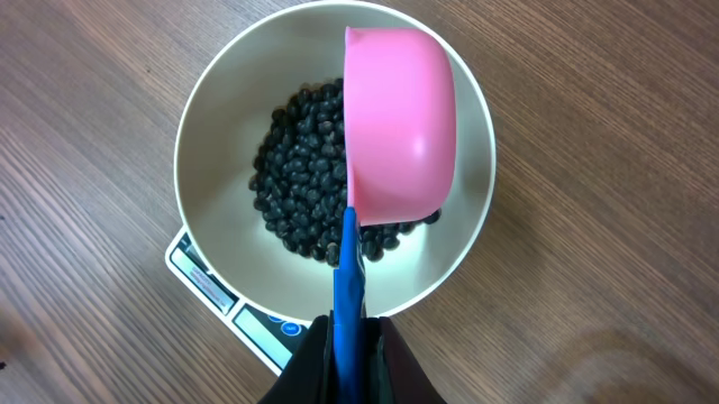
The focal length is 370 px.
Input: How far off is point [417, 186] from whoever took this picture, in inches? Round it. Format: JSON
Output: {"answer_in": 5}
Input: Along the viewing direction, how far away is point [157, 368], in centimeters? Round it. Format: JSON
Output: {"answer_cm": 31}
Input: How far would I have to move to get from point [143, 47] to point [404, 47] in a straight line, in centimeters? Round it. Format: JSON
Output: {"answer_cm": 30}
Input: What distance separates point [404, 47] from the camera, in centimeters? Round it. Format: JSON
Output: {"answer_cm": 13}
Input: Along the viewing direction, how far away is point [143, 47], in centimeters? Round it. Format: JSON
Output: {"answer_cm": 32}
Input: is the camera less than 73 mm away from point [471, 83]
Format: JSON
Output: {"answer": false}
